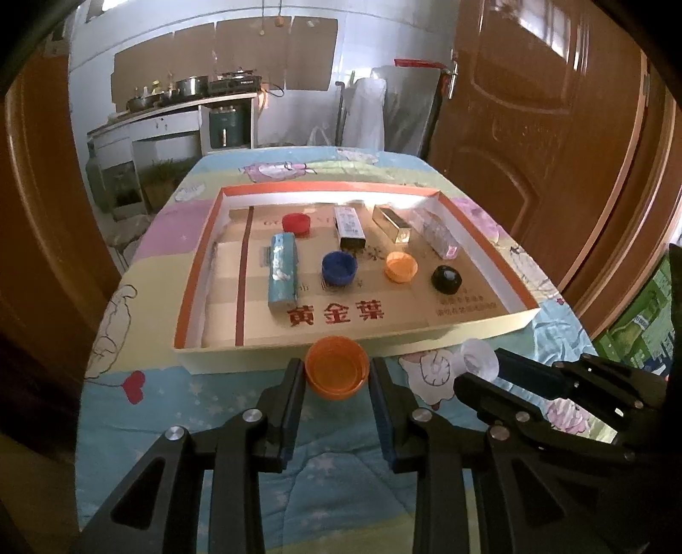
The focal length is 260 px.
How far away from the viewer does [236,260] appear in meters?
0.226

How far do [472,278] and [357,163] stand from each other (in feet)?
1.086

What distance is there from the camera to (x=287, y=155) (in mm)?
478

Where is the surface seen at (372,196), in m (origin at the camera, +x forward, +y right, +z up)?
(0.326, 0.045, 0.134)

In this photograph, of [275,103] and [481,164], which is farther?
[275,103]

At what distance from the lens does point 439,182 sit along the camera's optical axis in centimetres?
46.8

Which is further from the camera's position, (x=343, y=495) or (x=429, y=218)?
(x=429, y=218)

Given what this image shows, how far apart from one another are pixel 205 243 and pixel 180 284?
0.044 metres

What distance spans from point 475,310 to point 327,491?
0.649 ft

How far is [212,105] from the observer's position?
112.7 centimetres

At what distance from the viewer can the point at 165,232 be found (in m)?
0.257

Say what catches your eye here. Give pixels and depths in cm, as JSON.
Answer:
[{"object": "black cap", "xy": [446, 279], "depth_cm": 22.9}, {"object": "blue cap", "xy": [338, 268], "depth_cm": 22.1}, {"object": "teal box", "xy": [281, 272], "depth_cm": 20.6}, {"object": "white cap", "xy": [479, 362], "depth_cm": 13.8}, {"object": "shallow cardboard tray", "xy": [255, 358], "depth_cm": 14.8}, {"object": "red cap", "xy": [296, 222], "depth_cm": 25.9}]

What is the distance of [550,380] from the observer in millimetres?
106

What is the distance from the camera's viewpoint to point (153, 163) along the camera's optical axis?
1.330 metres

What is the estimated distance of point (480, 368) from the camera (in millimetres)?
137

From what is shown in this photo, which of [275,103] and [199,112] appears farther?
[275,103]

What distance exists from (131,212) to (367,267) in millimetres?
2011

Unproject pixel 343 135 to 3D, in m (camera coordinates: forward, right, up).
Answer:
(1.335, 0.032, 0.958)
